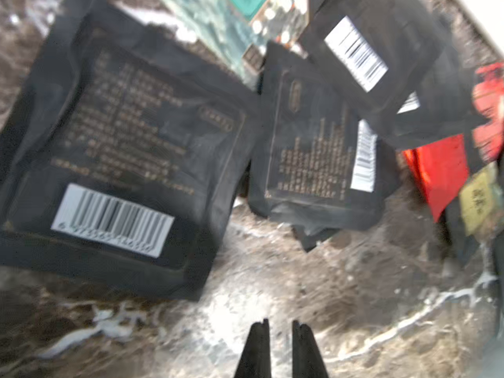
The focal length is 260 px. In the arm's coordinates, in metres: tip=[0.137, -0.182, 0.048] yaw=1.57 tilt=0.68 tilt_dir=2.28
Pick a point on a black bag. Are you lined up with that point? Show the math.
Black bag: pixel (102, 195)
Going straight down, the gripper lands at: (247, 295)
Gap right in the image ≈ -0.056 m
Gap up in the image ≈ 0.048 m
Image right, in the arm's axes = (cos(yaw), sin(yaw)) = (cos(1.57), sin(1.57)) = (0.001, 1.000)
Image up, in the arm's axes = (-sin(yaw), cos(yaw)) = (-1.000, 0.001)
Move = gap right × image right + gap up × image up = -0.056 × (0.001, 1.000) + 0.048 × (-1.000, 0.001) = (-0.048, -0.056) m
Goal = tip + move = (0.137, -0.182) + (-0.048, -0.056) = (0.089, -0.238) m
Distance to move = √((-0.048)² + (-0.056)²) = 0.074 m
Lined up (within 0.02 m)? 0.074 ≥ 0.02, so no
